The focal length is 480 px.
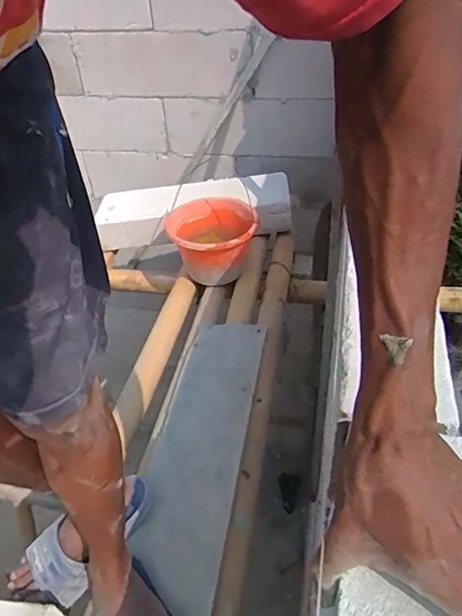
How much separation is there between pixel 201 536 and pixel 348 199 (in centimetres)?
68.7

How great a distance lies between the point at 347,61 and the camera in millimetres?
281

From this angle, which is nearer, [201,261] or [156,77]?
[201,261]

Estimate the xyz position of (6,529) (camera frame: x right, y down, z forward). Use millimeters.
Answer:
(-1140, 1124, 2444)

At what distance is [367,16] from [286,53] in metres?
1.336

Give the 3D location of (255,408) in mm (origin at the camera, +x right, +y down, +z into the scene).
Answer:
(50, 207, 991)

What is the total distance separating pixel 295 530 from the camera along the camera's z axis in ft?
8.106

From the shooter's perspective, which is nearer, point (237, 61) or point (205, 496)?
point (205, 496)

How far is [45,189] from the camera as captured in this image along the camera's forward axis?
38.6 centimetres

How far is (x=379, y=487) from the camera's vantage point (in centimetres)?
30.1

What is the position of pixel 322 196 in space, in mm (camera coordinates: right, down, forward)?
(327, -403, 1733)

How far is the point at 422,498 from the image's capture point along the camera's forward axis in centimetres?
29.6

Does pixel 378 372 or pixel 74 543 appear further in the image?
pixel 74 543

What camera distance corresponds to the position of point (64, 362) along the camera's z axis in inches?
16.81

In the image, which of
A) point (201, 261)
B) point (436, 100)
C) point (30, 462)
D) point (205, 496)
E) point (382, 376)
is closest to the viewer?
point (436, 100)

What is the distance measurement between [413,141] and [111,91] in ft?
5.155

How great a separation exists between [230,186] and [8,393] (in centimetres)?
104.9

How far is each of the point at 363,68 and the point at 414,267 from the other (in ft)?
0.384

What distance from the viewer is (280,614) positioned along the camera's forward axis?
219.1cm

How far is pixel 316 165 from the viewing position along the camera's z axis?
1.625 metres

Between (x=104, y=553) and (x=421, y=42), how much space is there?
2.109 feet

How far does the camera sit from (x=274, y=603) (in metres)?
2.227

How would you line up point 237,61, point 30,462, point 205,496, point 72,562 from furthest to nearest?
point 237,61, point 205,496, point 72,562, point 30,462
